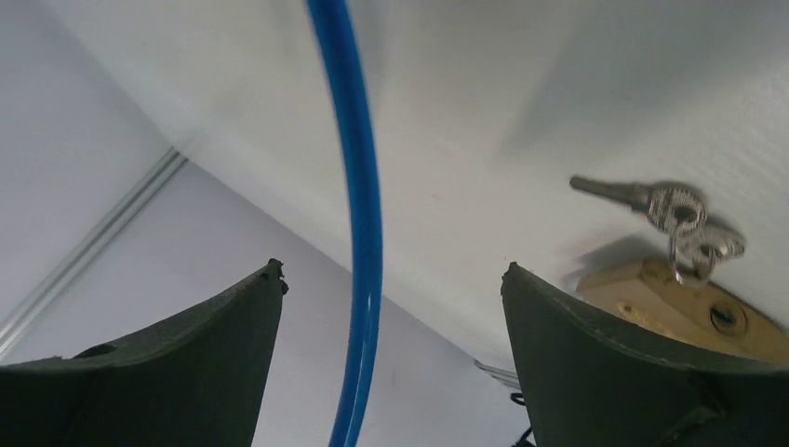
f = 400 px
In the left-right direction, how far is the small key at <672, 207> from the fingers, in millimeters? Roughly 93 mm right.
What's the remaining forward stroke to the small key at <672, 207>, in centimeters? That'd be 0.6 cm.
